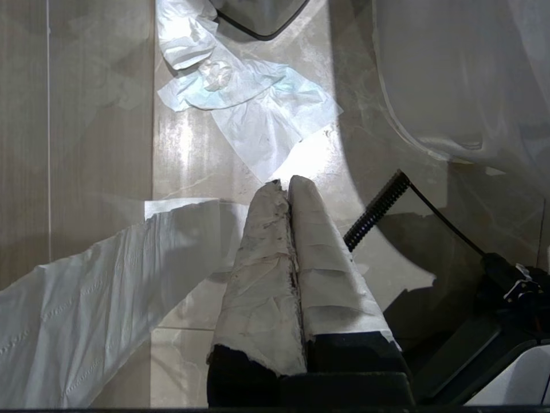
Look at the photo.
Input: From this vantage point, how far off is the surface at [349, 45]? Roughly is fine.
Output: 0.59 m
Input: I need to know which is nearer the camera, the surface at [320, 65] or the surface at [108, 70].
Output: the surface at [108, 70]
Input: Please determine how far apart the surface at [320, 65] and the surface at [349, 45] are. Roughly is fine.
Output: 0.05 m
Input: Range to the surface at [381, 129]? Roughly is fine.
Output: 0.59 m
Input: Tell me the distance from the viewpoint to the surface at [355, 19]. Roughly is fine.
Output: 0.59 m
Input: For this image, determine the depth of the surface at [382, 38]. Roughly is fine.
Output: 0.57 m
Input: What distance separates the surface at [140, 83] from the camera? Roughly is fine.
Output: 0.52 m
